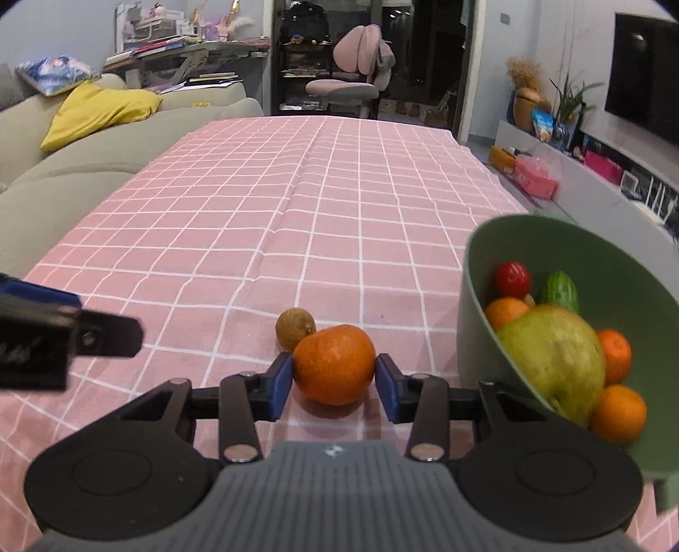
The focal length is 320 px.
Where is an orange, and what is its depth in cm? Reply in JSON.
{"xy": [333, 361], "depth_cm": 13.3}
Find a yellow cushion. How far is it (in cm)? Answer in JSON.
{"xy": [90, 108], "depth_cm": 75.8}
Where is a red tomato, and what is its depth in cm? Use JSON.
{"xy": [512, 280], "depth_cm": 18.4}
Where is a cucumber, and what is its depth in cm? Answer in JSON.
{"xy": [559, 292], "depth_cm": 18.3}
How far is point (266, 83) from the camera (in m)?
2.17
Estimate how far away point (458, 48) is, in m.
2.67
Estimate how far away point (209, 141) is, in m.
0.59
